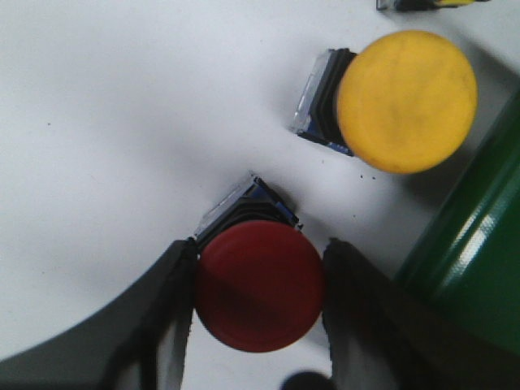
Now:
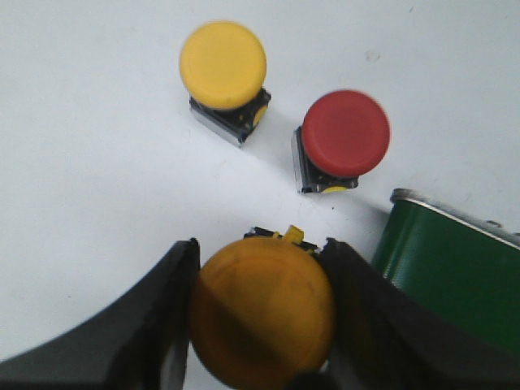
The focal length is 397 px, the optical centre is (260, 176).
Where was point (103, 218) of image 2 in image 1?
[95, 17]
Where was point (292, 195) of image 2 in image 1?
[367, 15]
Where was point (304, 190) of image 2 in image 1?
[398, 3]
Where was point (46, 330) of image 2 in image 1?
[23, 165]
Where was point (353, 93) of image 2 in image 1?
out of view
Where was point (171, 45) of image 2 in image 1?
out of view
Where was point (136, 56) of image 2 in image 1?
out of view
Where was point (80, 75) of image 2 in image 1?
out of view
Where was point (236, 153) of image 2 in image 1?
out of view
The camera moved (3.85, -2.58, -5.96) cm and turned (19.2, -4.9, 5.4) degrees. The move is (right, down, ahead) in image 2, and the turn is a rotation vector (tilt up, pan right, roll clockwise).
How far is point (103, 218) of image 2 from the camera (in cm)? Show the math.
In image 1: (95, 17)
Lens distortion: small
With the camera's turn undone = (95, 17) rotated by (-19.2, 4.9, -5.4) degrees = (136, 173)
Parallax in y = 173 - 218 = -45 px
Pixels from centre = 173 - 176 = -3 px
Depth = (focal length * move down - pixels from centre * move ahead) / parallax = (397 * (-2.58) - (-3) * (-5.96)) / (-45) = (-1024.26 - 17.88) / (-45) = -1042.14 / (-45) = 23.2 cm
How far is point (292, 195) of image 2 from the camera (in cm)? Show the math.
In image 1: (367, 15)
Lens distortion: small
With the camera's turn undone = (367, 15) rotated by (-19.2, 4.9, -5.4) degrees = (386, 144)
Parallax in x = 386 - 292 = 94 px
Pixels from centre = 386 - 260 = 126 px
Depth = (focal length * move right - pixels from centre * move ahead) / parallax = (397 * 3.85 - 126 * (-5.96)) / 94 = (1528.45 - (-750.96)) / 94 = 2279.41 / 94 = 24.2 cm
